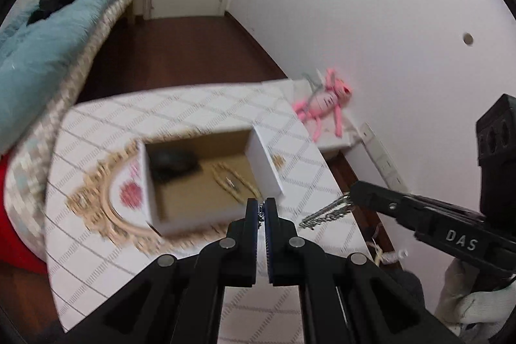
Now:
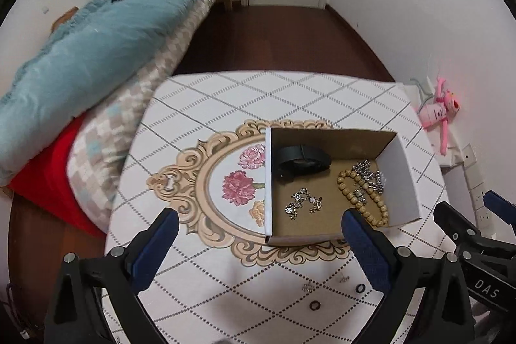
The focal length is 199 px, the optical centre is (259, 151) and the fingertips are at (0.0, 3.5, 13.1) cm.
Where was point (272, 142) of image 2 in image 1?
[148, 154]
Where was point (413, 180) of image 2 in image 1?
[271, 164]
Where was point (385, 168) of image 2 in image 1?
[251, 158]
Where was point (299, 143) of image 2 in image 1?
[167, 152]
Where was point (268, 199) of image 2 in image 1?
[146, 199]
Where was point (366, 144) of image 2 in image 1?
[229, 142]
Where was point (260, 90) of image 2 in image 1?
[144, 110]
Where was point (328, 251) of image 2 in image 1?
[212, 234]
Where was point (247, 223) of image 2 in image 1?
[142, 222]
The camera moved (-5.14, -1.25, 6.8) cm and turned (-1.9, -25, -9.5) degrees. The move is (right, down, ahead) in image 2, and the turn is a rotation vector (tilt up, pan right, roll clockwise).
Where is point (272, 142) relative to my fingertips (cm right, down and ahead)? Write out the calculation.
Same point in image 1: (148, 154)
Lens distortion: too large to triangulate
Estimated depth ≈ 23.8 cm
Right of the camera = (x - centre x) × depth / focal length = (272 - 259) × 23.8 / 199 = 1.6 cm
Down from the camera = (y - centre y) × depth / focal length = (142 - 151) × 23.8 / 199 = -1.1 cm
Offset = (right, down, depth) - fingertips = (1.6, -1.1, 23.8) - (0.0, 3.5, 13.1) = (1.6, -4.6, 10.7) cm
Between the fingers? no
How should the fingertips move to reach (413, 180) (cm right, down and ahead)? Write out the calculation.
Same point in image 1: (271, 164)
Lens distortion: too large to triangulate
Estimated depth ≈ 18.4 cm
Right of the camera ≈ 18.5 cm
Down from the camera ≈ 3.5 cm
Offset = (right, down, depth) - fingertips = (18.5, 3.5, 18.4) - (0.0, 3.5, 13.1) = (18.5, 0.0, 5.3) cm
Between the fingers? no
